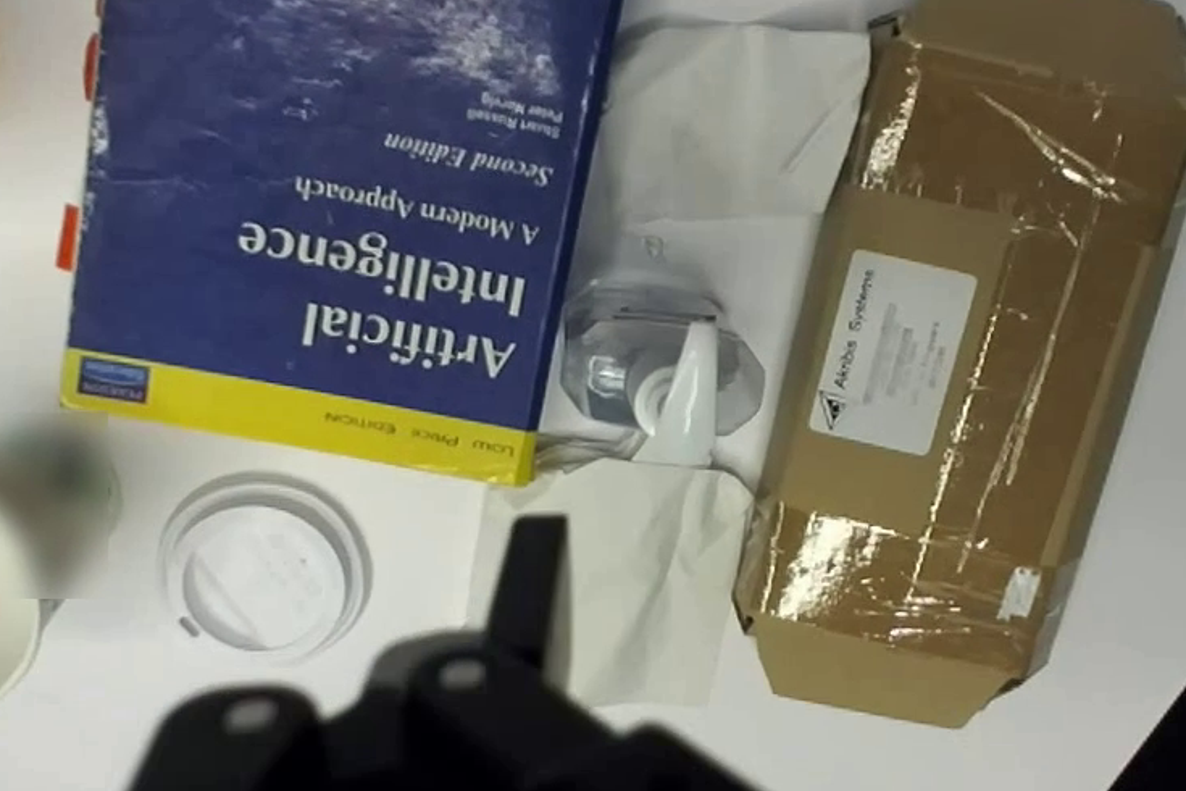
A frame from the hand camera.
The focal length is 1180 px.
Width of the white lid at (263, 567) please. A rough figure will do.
92 millimeters

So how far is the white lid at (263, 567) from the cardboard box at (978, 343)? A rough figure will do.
320 millimeters

